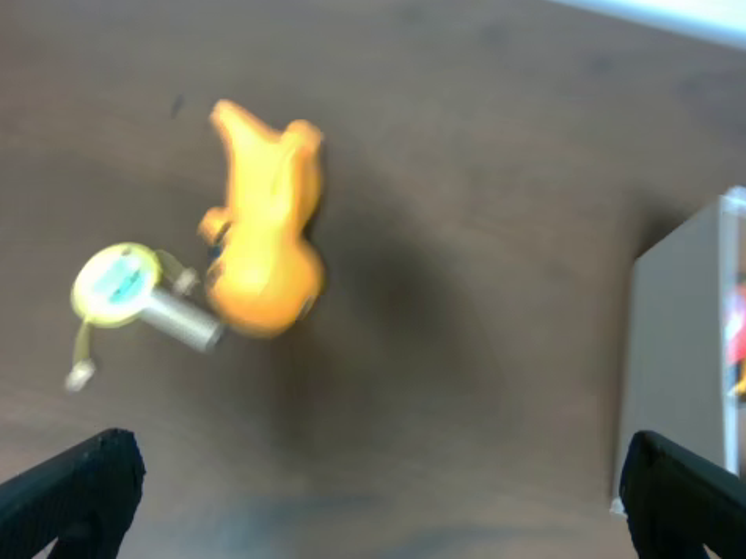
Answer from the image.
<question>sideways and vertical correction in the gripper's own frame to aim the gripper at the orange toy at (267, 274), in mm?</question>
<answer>Left 60 mm and down 53 mm</answer>
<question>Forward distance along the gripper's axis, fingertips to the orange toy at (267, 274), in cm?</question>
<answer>About 18.9 cm</answer>
